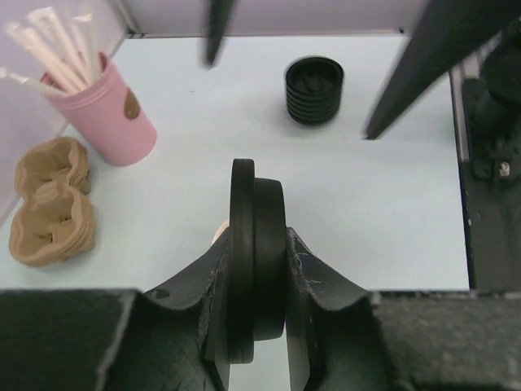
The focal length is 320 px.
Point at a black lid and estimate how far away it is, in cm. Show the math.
Location: (313, 77)
Edge pixels: (314, 57), (314, 125)
Span in the image = 125 − 57 = 68 px
Actual span ≈ 10.4 cm
Depth = focal length × actual span / span in the image = 320 × 10.4 / 68 = 48.9 cm
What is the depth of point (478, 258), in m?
0.38
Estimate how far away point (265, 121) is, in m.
0.55
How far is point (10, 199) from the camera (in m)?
0.56
